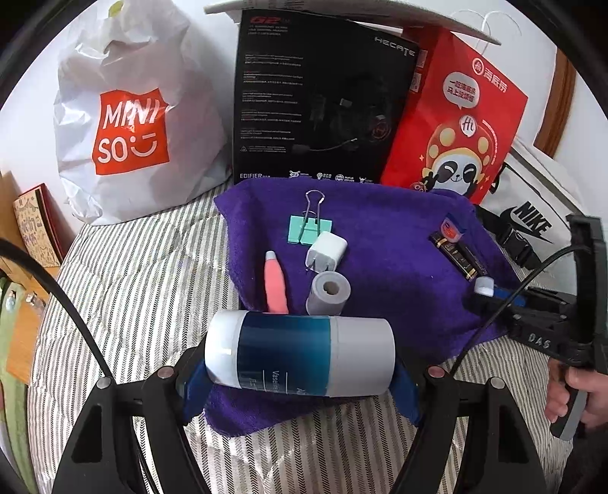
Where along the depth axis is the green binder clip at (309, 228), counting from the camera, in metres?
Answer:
0.226 m from the camera.
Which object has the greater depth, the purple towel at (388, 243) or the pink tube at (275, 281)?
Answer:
That would be the purple towel.
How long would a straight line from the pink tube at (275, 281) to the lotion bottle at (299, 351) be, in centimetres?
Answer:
About 10.4 cm, straight-line.
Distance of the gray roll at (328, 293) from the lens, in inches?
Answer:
6.8 in or so.
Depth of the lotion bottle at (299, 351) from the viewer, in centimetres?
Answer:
Depth: 8.5 cm.
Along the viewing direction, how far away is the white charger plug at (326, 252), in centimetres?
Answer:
It's roughly 19.4 cm from the lens.
